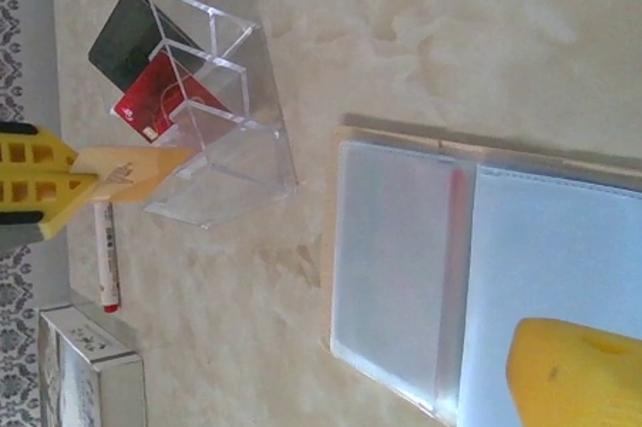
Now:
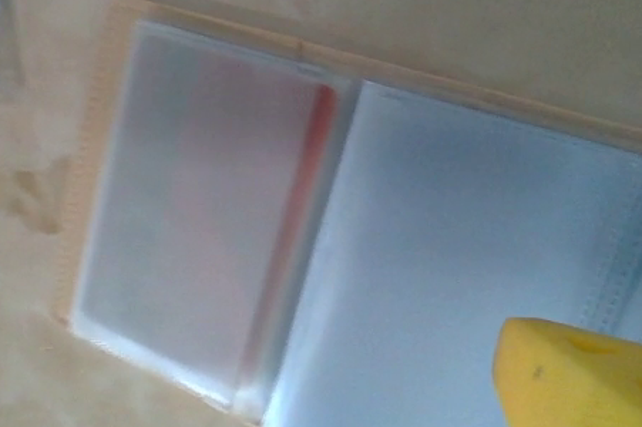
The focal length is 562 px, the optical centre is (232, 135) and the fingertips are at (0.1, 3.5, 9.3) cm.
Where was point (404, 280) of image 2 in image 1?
[526, 309]
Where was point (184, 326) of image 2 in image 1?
[398, 351]
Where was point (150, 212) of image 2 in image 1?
[366, 269]
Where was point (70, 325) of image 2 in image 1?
[332, 353]
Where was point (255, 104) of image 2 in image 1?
[416, 188]
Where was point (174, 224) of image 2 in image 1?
[382, 276]
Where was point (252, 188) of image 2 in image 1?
[423, 247]
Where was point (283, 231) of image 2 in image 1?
[447, 276]
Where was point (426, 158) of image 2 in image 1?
[524, 215]
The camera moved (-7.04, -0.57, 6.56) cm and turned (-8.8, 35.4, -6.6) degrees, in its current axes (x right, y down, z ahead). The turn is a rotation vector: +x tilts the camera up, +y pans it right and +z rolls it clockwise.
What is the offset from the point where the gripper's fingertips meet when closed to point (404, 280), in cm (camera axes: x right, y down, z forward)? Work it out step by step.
Same point in image 1: (526, 309)
Lens distortion: small
Corrected for the turn = (526, 309) rotated by (8.8, -35.4, 6.6) degrees = (138, 213)
Shift in x = 138 - 404 = -266 px
Pixels from centre = 138 - 232 = -94 px
Depth = (focal length * move right - pixels from centre * move ahead) / shift = (562 * (-7.04) - (-94) * 6.56) / (-266) = (-3956.48 - (-616.64)) / (-266) = -3339.84 / (-266) = 12.6 cm
Right of the camera = (x - centre x) * depth / focal length = (404 - 232) * 12.6 / 562 = 3.9 cm
Down from the camera = (y - centre y) * depth / focal length = (280 - 135) * 12.6 / 562 = 3.3 cm
From the fingertips = (right, down, depth) - fingertips = (3.9, 3.3, 12.6) - (0.1, 3.5, 9.3) = (3.8, -0.2, 3.3) cm
Between the fingers? no
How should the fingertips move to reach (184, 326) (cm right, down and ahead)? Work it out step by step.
Same point in image 1: (398, 351)
Lens distortion: small
Corrected for the turn = (398, 351) rotated by (8.8, -35.4, 6.6) degrees = (19, 255)
Shift in x = 19 - 184 = -165 px
Pixels from centre = 19 - 232 = -213 px
Depth = (focal length * move right - pixels from centre * move ahead) / shift = (562 * (-7.04) - (-213) * 6.56) / (-165) = (-3956.48 - (-1397.28)) / (-165) = -2559.2 / (-165) = 15.5 cm
Right of the camera = (x - centre x) * depth / focal length = (184 - 232) * 15.5 / 562 = -1.3 cm
Down from the camera = (y - centre y) * depth / focal length = (326 - 135) * 15.5 / 562 = 5.3 cm
From the fingertips = (right, down, depth) - fingertips = (-1.3, 5.3, 15.5) - (0.1, 3.5, 9.3) = (-1.4, 1.8, 6.2) cm
Between the fingers? no
